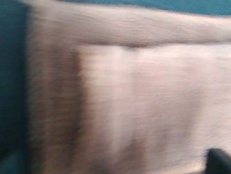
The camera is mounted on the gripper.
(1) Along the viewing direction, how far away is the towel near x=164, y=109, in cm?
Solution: I'd estimate 14.6 cm.
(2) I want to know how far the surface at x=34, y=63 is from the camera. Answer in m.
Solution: The depth is 0.119 m.
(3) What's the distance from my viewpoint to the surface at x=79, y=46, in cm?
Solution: 12.7 cm.
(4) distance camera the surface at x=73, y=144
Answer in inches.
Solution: Its depth is about 5.0 in.
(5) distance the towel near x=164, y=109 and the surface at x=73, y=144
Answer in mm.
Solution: Roughly 46 mm.
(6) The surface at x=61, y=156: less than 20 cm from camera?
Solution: Yes.
